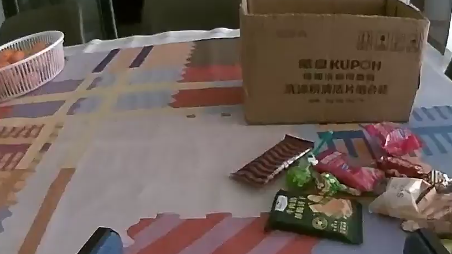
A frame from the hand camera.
Should a centred tool travel towards or away from the left side of the frame to grab the cardboard box at x=321, y=56?
away from

If the length of the dark green cracker packet at x=336, y=218 is found by multiplying the length of the cardboard box at x=321, y=56 by some factor, would a factor smaller than 1 be wrong?
no

Would the claim that the cardboard box at x=321, y=56 is larger than the dark green cracker packet at x=336, y=218 be incorrect for the real objects?
no

